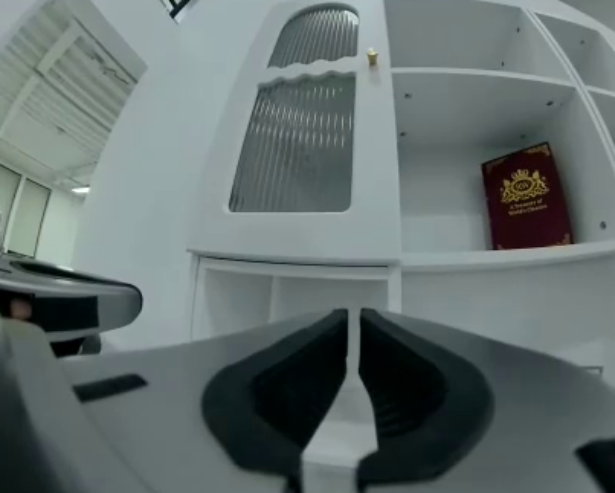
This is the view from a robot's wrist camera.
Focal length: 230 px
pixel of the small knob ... [371, 57]
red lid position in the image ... Can't see any red lid.
